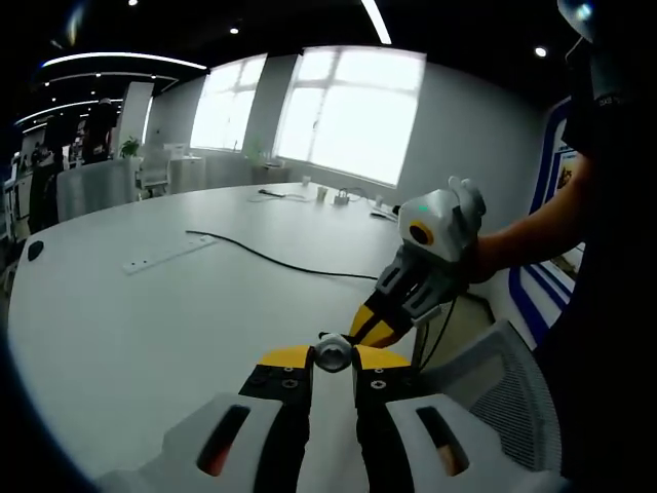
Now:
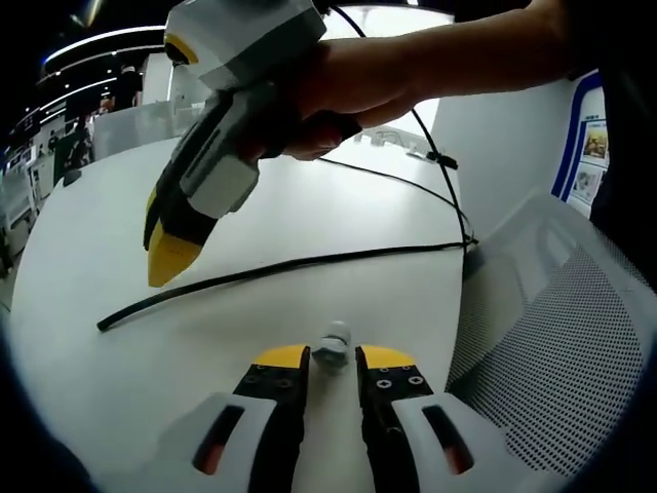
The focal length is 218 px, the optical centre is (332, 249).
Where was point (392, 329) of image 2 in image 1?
out of view
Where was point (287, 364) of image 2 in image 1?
on the gripper
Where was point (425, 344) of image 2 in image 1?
out of view
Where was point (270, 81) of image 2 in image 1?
moved
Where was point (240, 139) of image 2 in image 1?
moved
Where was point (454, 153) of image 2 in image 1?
hidden
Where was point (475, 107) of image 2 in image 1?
[444, 150]
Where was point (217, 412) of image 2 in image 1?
on the gripper
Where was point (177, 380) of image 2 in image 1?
out of view
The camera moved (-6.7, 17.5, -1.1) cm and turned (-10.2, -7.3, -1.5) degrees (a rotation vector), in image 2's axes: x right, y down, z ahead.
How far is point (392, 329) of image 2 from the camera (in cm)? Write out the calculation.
Match in image 1: out of view, so can't triangulate
Depth ≈ 16.4 cm
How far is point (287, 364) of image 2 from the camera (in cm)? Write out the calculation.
Match in image 1: it moves with the camera, so can't triangulate
Depth ≈ 8.7 cm
